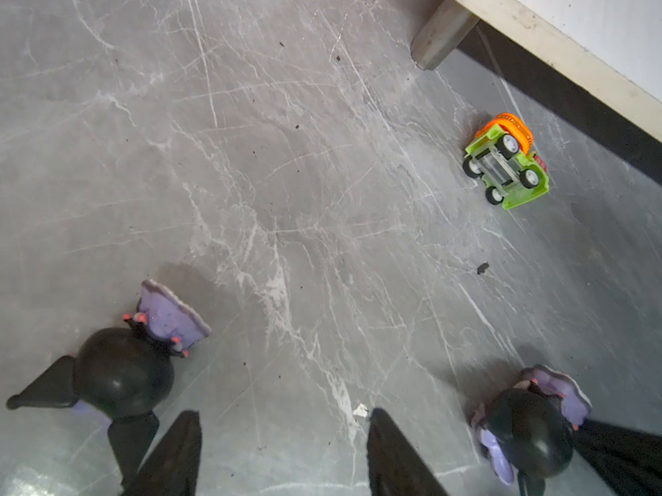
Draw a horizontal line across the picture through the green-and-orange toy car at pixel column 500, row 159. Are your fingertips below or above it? The fingertips appear below the green-and-orange toy car at pixel column 500, row 159 in the picture.
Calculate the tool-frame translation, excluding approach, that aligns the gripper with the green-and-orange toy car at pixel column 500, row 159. It's 13.4 centimeters to the right and 3.0 centimeters up.
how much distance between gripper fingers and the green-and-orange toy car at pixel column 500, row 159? 19.8 centimeters away.
